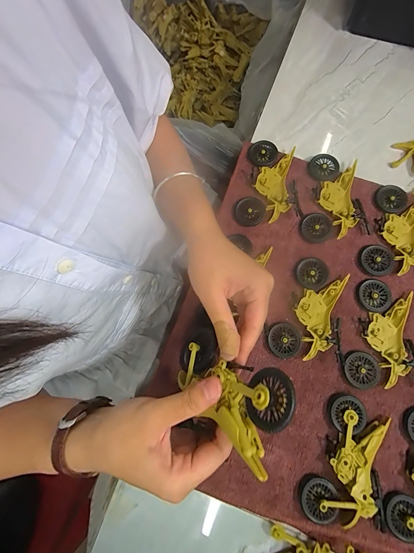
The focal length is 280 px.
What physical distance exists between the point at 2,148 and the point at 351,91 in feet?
1.404

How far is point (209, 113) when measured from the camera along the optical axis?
599 millimetres

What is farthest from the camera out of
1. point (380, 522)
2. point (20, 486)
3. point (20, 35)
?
point (20, 486)

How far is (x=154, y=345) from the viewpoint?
1.348ft

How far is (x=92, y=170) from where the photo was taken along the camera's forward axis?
7.56 inches

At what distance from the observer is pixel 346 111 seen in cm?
35.2

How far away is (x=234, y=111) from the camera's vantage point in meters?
0.598

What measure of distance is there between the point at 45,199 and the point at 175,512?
1.081 ft

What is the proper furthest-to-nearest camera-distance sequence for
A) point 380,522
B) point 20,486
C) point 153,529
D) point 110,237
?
1. point 20,486
2. point 153,529
3. point 380,522
4. point 110,237

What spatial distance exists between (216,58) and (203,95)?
0.092 metres

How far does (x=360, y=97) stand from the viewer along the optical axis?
352mm

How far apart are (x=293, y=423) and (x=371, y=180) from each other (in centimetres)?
30.8

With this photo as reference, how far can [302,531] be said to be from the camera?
0.308 metres

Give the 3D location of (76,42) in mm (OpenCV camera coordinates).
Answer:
(-82, -149, 163)

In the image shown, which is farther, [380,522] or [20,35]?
[380,522]

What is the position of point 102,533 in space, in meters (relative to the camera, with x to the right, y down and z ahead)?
(-0.102, 0.251, 0.327)

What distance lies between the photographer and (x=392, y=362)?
302 mm

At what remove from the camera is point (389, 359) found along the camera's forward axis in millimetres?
304

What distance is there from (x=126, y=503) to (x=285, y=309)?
0.850 ft

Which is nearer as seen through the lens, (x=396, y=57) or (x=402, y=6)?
(x=402, y=6)

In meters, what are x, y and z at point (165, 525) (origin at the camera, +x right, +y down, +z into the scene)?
(-0.039, 0.244, 0.322)

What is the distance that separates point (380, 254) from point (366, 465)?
0.713 feet

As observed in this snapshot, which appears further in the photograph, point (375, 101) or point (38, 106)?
point (375, 101)
